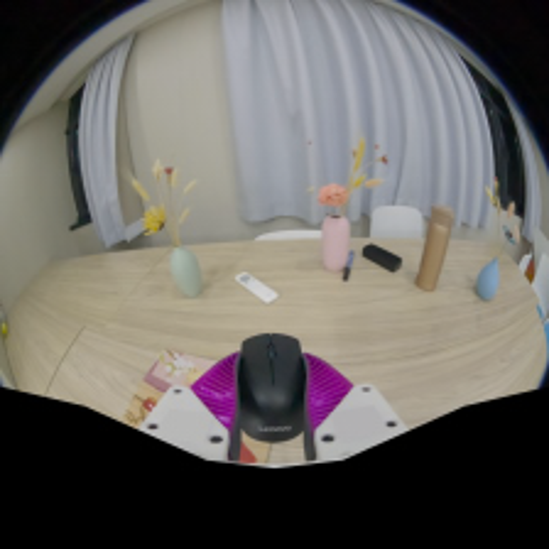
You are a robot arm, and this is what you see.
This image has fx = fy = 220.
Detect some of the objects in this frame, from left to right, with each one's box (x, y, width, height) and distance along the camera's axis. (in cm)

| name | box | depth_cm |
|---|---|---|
| yellow flower | [142, 206, 25, 29] | 40.3 |
| green vase | [172, 248, 29, 49] | 46.2 |
| white remote control | [235, 272, 42, 32] | 53.5 |
| pink vase | [321, 216, 29, 56] | 49.3 |
| black case | [363, 245, 39, 27] | 57.3 |
| white chair | [370, 206, 54, 32] | 100.7 |
| brown cylindrical bottle | [417, 206, 36, 86] | 36.0 |

